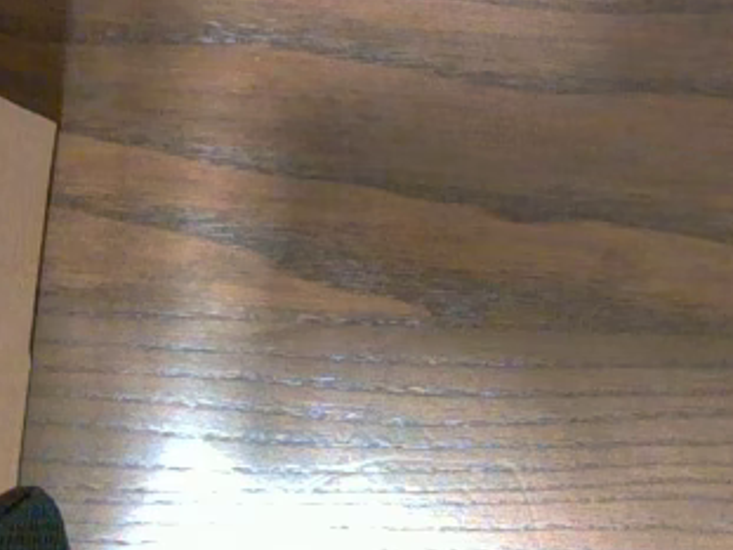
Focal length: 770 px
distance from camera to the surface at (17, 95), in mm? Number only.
157
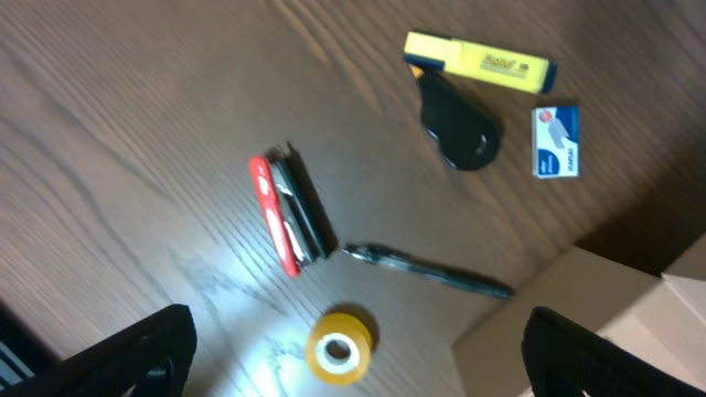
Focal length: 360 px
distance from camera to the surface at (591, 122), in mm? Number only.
280
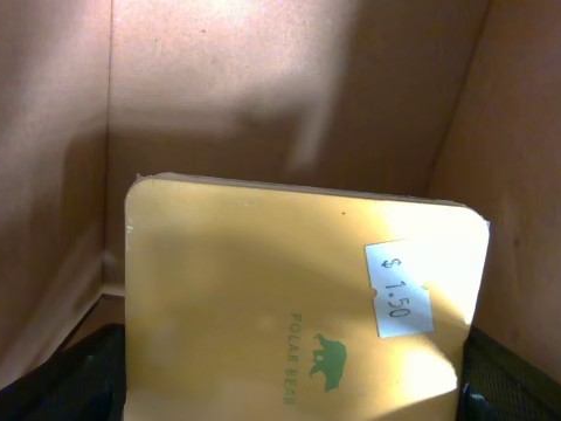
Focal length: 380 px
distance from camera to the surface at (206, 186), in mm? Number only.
79
